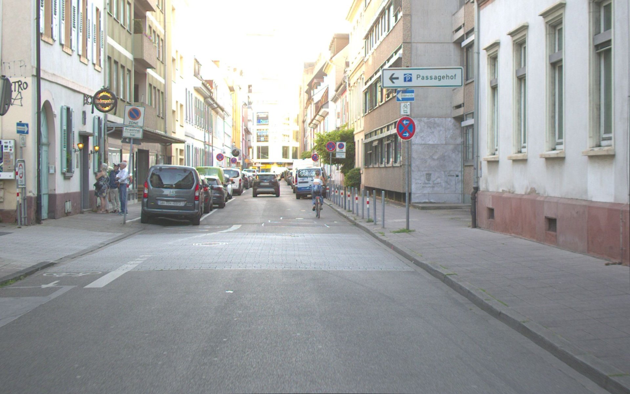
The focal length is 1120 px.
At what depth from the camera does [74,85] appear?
33.5m

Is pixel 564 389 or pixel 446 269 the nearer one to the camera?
pixel 564 389

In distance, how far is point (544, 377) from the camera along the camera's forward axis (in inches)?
340

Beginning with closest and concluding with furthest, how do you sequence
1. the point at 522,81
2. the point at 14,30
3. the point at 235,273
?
the point at 235,273, the point at 522,81, the point at 14,30

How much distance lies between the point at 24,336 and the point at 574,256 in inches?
406

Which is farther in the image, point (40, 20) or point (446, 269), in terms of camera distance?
point (40, 20)

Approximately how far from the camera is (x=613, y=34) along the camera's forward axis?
714 inches

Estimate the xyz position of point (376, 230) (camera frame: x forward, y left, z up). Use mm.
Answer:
(30256, -1711, -1010)

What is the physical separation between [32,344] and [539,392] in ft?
15.3

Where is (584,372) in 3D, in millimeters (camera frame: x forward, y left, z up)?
(8990, -2171, -1425)

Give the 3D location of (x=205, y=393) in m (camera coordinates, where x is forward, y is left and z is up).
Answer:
(7.78, 0.74, -1.38)

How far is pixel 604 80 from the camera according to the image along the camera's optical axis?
59.9 feet

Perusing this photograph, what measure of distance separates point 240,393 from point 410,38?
39674mm

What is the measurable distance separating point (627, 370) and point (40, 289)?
351 inches

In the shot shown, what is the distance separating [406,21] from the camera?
49.5 m

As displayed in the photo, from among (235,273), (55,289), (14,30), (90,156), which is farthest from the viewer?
(90,156)

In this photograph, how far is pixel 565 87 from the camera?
21.2 meters

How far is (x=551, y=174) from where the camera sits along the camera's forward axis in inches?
853

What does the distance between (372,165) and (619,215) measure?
52.9 m

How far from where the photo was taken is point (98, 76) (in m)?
38.1

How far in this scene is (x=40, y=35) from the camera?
2943cm

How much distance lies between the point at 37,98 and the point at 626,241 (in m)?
17.7

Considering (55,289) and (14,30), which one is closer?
(55,289)
